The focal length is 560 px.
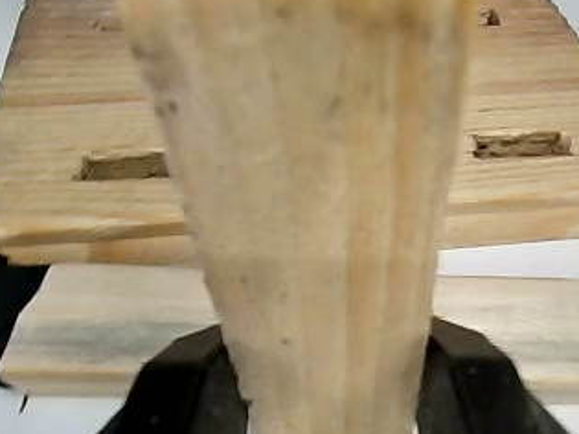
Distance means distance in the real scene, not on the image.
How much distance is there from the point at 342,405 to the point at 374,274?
0.026m

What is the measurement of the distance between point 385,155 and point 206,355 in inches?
1.50

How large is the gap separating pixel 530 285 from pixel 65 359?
0.422ft

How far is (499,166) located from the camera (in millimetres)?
183

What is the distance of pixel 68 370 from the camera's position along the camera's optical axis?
147mm

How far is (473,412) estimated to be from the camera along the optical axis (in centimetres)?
6.3

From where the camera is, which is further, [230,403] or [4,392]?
[4,392]

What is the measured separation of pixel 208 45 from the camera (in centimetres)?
5.5

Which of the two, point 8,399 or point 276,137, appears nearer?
point 276,137

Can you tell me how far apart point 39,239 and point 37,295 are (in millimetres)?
18

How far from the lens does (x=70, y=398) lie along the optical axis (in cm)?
15.5

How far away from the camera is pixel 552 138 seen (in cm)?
19.2

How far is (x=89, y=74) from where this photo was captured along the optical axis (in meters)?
0.223

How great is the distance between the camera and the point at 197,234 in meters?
0.065

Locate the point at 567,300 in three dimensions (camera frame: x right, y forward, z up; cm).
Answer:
(7.8, 14.9, -2.3)

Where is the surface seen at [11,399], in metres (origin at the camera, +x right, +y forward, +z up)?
(-0.075, 0.156, -0.050)
